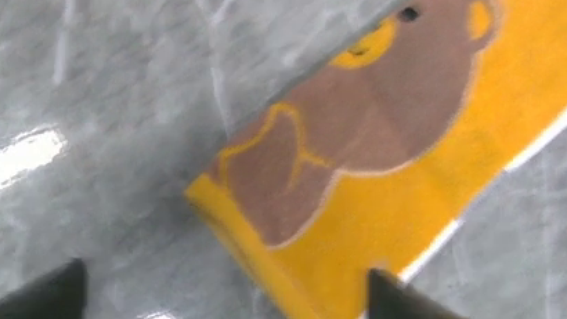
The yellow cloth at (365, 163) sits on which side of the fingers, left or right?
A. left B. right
B.
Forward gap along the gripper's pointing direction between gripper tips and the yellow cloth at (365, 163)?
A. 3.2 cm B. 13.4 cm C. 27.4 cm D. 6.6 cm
B.
